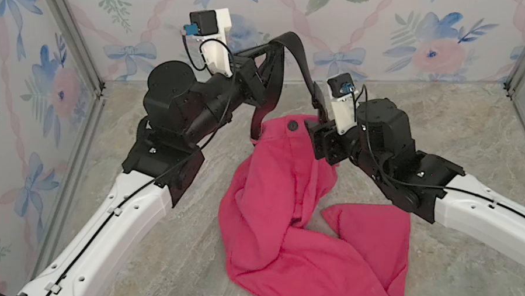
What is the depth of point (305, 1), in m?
1.068
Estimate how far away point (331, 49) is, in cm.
117.8
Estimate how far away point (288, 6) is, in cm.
108.1
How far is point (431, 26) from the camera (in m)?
1.123
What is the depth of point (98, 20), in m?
1.101
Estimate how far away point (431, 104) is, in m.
1.200
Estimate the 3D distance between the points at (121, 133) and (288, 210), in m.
0.522
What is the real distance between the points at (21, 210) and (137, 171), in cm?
55.4
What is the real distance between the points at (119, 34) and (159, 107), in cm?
73.6
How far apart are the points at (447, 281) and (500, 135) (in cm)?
44.1
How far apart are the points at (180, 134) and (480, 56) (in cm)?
96.5
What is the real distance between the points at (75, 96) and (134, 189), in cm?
77.9
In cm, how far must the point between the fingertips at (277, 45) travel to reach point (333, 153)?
19.7
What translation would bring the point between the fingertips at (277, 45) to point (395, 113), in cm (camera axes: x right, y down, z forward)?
15.8, 10.6, -8.1
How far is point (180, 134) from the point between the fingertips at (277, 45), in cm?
22.0
